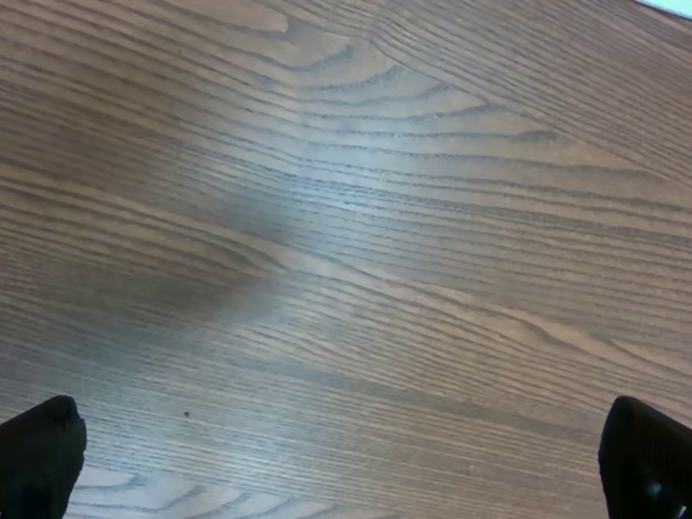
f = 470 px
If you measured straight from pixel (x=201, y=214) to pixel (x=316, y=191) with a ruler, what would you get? approx 6.8 cm
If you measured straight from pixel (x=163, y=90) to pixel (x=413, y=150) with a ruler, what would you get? approx 14.7 cm
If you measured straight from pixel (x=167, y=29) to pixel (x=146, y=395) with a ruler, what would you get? approx 20.7 cm
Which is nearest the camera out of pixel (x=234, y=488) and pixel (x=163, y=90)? Pixel (x=163, y=90) is the nearer one.
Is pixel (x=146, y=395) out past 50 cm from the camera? No
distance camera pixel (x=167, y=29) Approximately 24.2 cm.
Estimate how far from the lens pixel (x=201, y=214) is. The depth is 26.3 cm.
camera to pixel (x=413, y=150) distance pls Its depth is about 28.9 cm.
